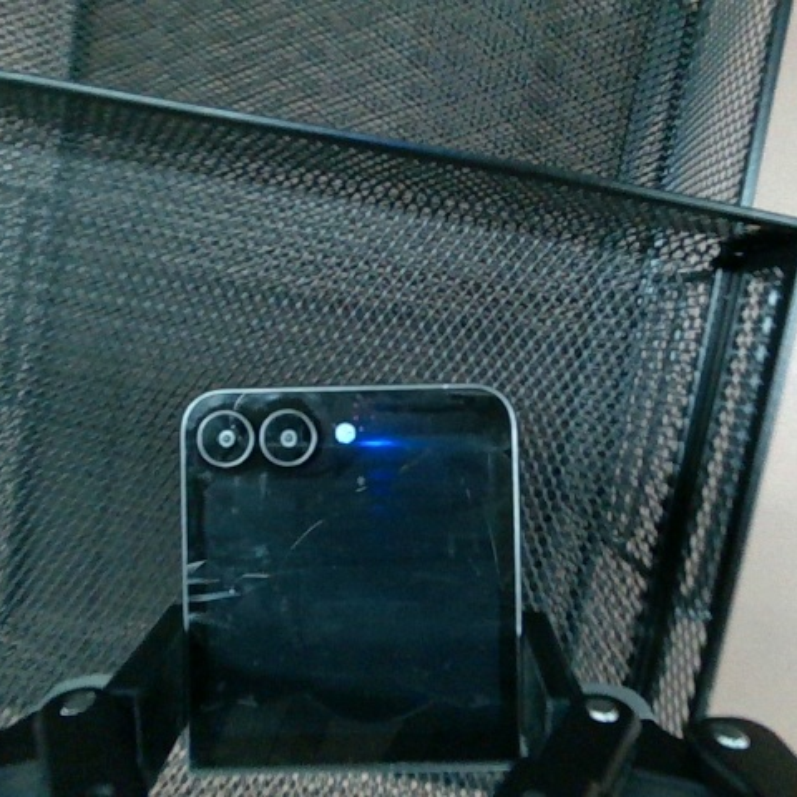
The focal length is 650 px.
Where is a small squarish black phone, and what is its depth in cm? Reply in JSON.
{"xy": [349, 573], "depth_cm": 13.8}
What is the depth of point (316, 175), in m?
0.142
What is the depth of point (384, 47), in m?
0.267
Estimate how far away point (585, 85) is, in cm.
26.8
